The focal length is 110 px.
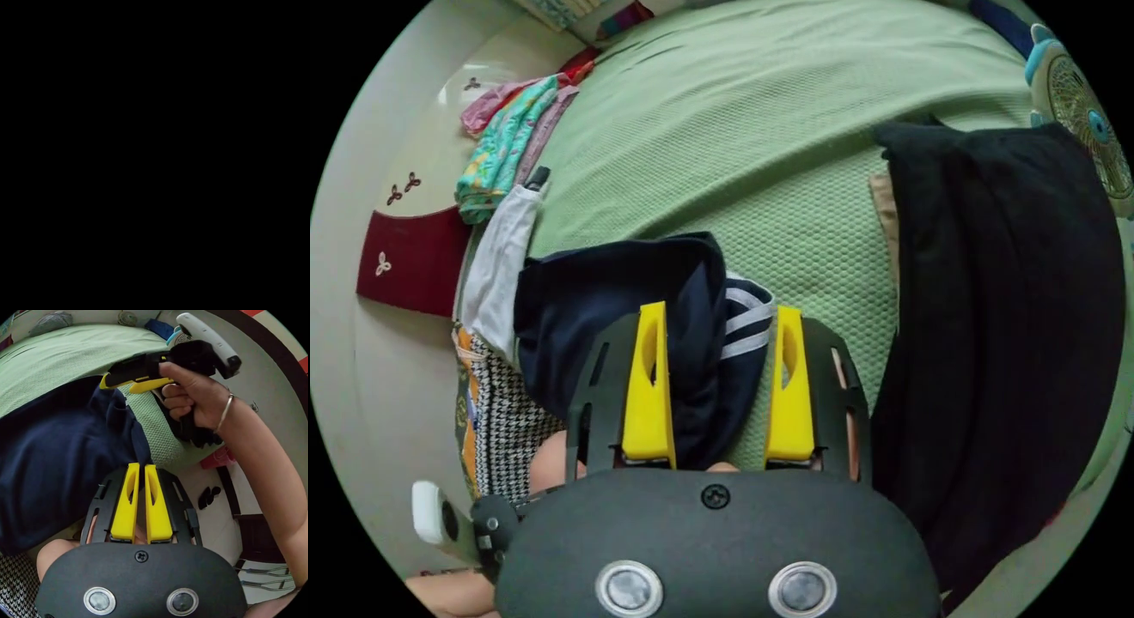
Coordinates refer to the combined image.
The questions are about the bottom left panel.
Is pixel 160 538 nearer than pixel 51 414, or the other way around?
pixel 160 538

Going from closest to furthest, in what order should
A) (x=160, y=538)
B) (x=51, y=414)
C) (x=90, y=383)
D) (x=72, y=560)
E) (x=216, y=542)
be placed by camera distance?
(x=72, y=560) → (x=160, y=538) → (x=51, y=414) → (x=90, y=383) → (x=216, y=542)

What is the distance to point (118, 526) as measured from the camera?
62 mm

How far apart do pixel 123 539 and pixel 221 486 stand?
1291 mm

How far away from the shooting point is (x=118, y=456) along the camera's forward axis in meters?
0.179

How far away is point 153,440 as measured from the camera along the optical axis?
0.724 feet

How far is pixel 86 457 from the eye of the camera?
15.6 cm

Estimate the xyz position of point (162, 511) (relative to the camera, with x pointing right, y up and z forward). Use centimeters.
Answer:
(0.6, -3.4, 7.6)

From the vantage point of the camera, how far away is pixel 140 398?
239mm

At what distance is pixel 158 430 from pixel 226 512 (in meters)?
1.297

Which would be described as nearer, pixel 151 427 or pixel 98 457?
pixel 98 457

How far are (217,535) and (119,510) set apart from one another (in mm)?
1297

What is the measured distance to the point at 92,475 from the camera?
0.511ft

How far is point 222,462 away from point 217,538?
2.545 feet

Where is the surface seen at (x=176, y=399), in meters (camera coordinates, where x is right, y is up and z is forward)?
(0.036, 0.098, 0.156)

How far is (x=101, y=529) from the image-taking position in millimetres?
58

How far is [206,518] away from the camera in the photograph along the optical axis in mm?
900
